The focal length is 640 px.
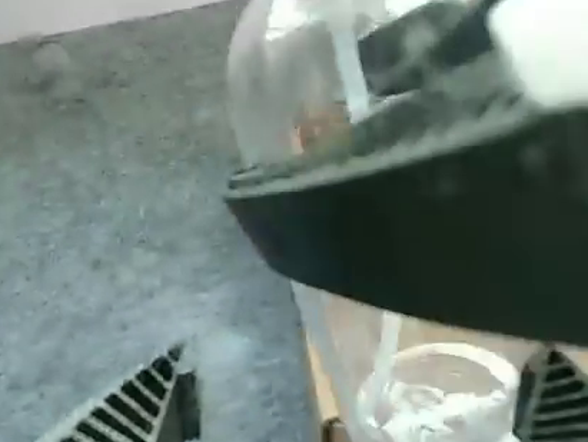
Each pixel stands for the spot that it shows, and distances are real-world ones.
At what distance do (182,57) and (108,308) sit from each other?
0.18 meters

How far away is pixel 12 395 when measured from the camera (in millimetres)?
245

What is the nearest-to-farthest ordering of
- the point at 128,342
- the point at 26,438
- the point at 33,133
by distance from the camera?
the point at 26,438 → the point at 128,342 → the point at 33,133

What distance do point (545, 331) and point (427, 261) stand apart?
0.01 metres

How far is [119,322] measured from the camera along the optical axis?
0.877ft

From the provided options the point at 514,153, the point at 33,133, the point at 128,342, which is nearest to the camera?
the point at 514,153

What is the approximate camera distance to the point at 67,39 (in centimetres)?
41.3

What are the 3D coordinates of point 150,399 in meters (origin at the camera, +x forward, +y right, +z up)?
(0.109, -0.025, -0.031)

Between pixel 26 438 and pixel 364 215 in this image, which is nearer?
pixel 364 215

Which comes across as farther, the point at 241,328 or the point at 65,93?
the point at 65,93

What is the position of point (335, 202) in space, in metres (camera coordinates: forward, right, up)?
(0.086, 0.005, 0.002)

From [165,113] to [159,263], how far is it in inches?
4.23

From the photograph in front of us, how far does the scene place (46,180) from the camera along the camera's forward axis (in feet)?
1.07

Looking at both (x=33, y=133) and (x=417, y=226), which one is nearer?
(x=417, y=226)

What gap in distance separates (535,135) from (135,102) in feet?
1.07

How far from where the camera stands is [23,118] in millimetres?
360

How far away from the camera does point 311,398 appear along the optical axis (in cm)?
24.4

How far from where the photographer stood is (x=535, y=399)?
108 mm

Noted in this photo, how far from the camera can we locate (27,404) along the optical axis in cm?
24.2

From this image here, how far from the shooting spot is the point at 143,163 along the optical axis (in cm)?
33.3

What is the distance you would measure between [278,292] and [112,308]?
72mm

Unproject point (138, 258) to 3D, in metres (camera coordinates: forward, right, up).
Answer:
(0.290, -0.071, -0.017)
